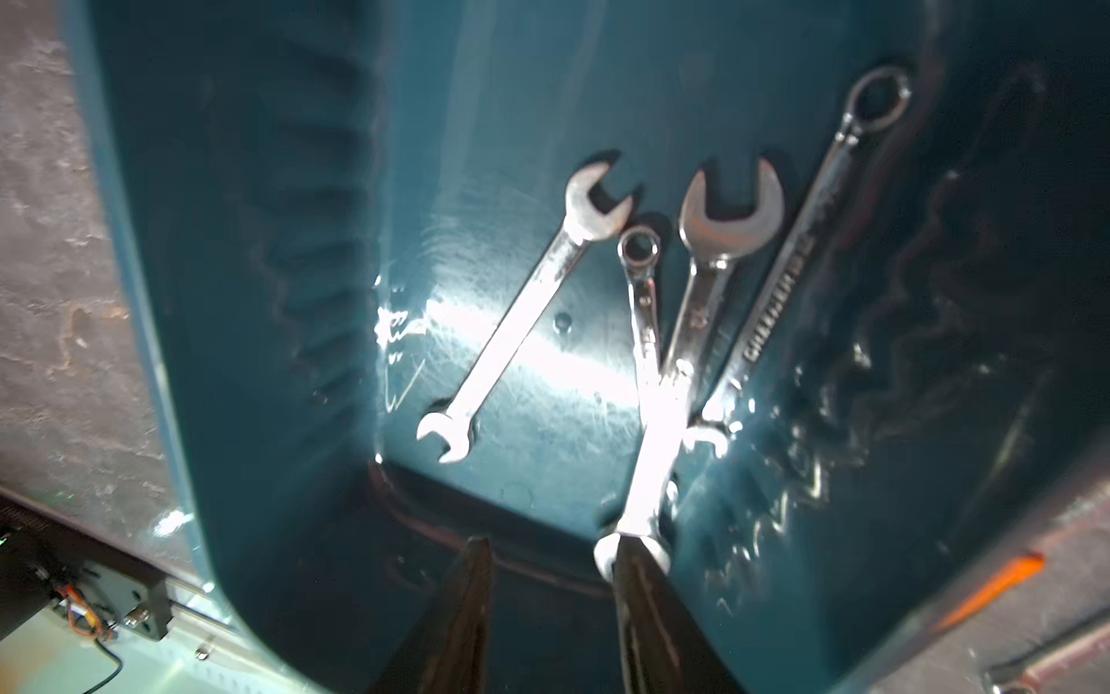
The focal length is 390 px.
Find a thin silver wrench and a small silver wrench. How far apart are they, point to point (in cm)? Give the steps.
Thin silver wrench: pixel (637, 247), depth ≈ 11.8 cm
Small silver wrench: pixel (587, 227), depth ≈ 11.7 cm
Difference in the image plane ≈ 1.6 cm
Depth difference = 11.8 - 11.7 = 0.1 cm
Distance = √(difference in the image plane² + depth difference²) = √(1.6² + 0.1²) = 1.6 cm
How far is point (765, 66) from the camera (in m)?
0.095
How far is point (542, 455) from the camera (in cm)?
15.5
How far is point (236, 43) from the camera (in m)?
0.081
